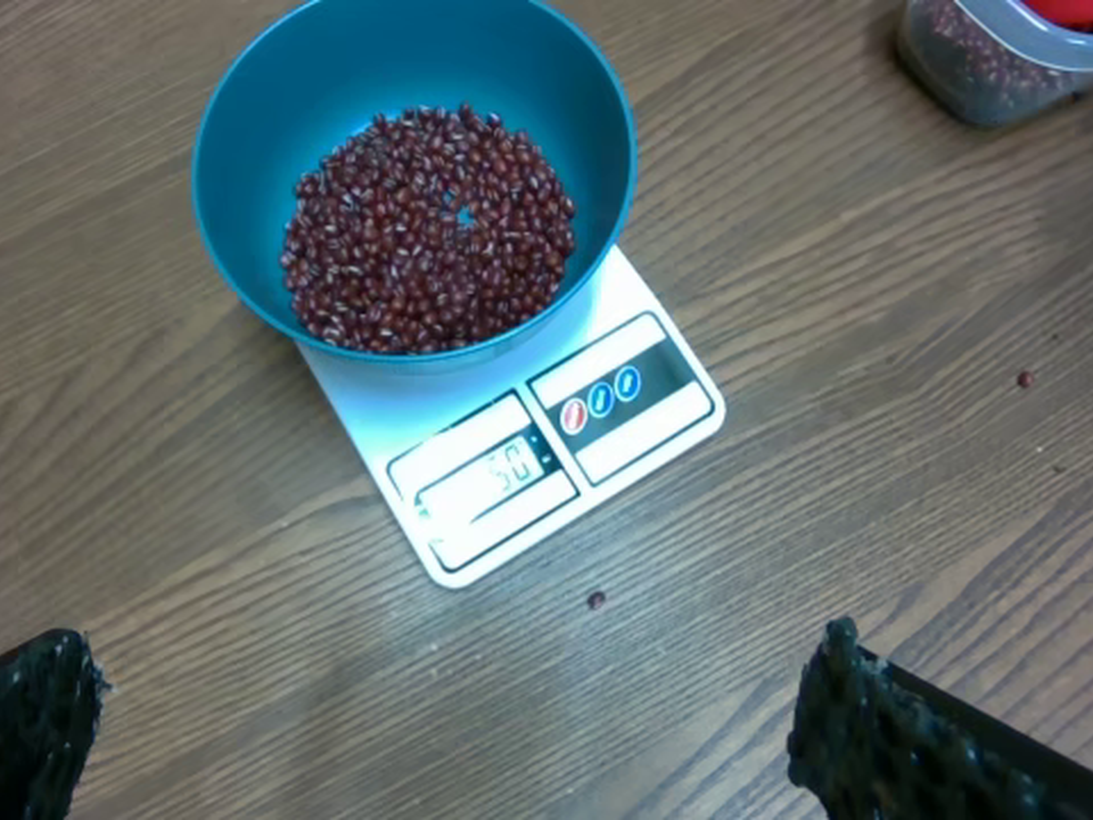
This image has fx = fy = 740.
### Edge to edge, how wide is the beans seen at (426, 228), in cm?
approximately 12.9 cm

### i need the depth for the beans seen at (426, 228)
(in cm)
approximately 32.2 cm

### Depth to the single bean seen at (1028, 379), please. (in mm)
approximately 341 mm

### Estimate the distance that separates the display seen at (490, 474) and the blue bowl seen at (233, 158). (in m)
approximately 0.169 m

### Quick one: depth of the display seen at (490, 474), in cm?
approximately 32.4 cm

